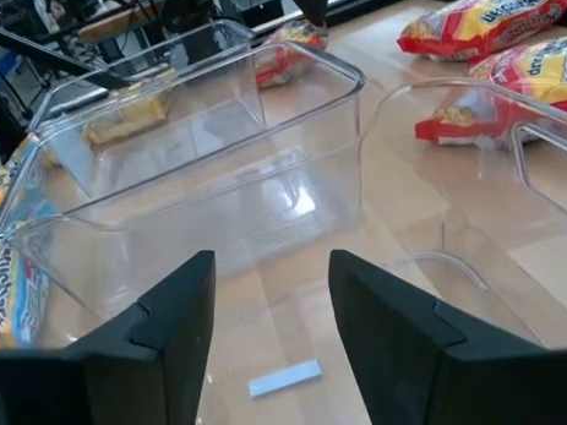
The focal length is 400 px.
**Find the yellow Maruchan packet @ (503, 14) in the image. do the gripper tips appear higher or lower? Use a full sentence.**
The gripper tips are lower in the image.

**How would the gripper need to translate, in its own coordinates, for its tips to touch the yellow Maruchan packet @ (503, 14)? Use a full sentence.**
The end effector reaches the yellow Maruchan packet @ (503, 14) with its fingertips after moving 10.1 inches right, 3.7 inches up and 13.2 inches forward.

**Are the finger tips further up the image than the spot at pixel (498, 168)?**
No.

